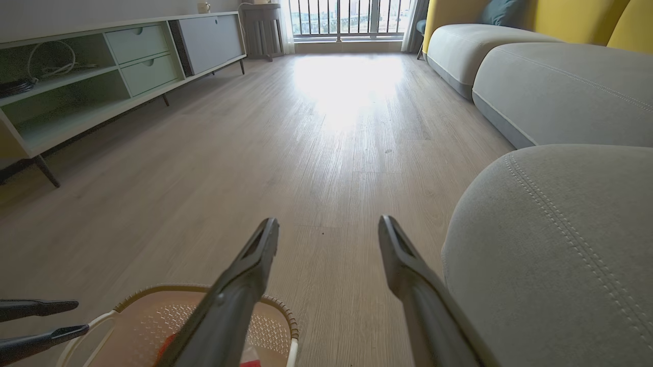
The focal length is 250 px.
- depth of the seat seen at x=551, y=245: 23.1 cm.
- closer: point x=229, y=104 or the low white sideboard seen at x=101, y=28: The low white sideboard seen at x=101, y=28.
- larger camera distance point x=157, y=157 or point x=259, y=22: Point x=259, y=22.
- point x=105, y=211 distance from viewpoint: 82.3 cm.
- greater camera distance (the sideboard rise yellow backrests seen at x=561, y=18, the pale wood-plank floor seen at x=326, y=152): The sideboard rise yellow backrests.
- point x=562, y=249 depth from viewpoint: 22.0 cm.
